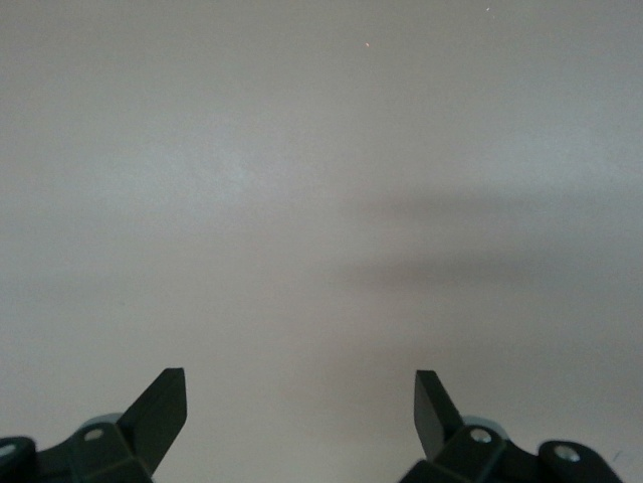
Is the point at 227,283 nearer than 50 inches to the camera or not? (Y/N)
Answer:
Y
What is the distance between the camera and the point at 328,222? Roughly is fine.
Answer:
It's roughly 21 inches from the lens.
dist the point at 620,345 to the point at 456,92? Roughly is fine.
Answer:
About 16 inches.
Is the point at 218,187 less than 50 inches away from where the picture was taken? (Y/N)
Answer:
Y
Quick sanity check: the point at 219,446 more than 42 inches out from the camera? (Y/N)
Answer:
N
